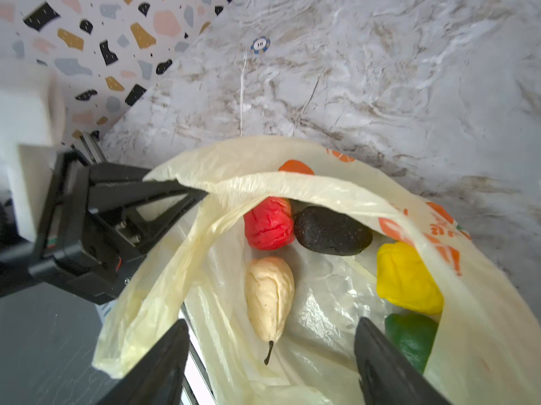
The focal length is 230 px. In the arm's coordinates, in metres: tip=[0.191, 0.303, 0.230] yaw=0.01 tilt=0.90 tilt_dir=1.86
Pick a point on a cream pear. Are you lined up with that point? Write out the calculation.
Cream pear: pixel (269, 298)
Where the gripper would land, going straight down: (324, 308)
Offset right in the image ~ -0.052 m
Offset up in the image ~ 0.012 m
Image right, in the arm's axes = (cos(yaw), sin(yaw)) = (cos(0.01), sin(0.01)) = (1.000, 0.010)
Image up, in the arm's axes = (-sin(yaw), cos(yaw)) = (-0.010, 1.000)
Move = offset right * image right + offset up * image up = -0.052 * (1.000, 0.010) + 0.012 * (-0.010, 1.000) = (-0.052, 0.011) m
Goal = tip + move = (0.191, 0.303) + (-0.052, 0.011) = (0.139, 0.314) m
Distance to move = sqrt((-0.052)**2 + 0.011**2) = 0.053 m
Lined up (within 0.02 m)? 0.053 >= 0.02, so no
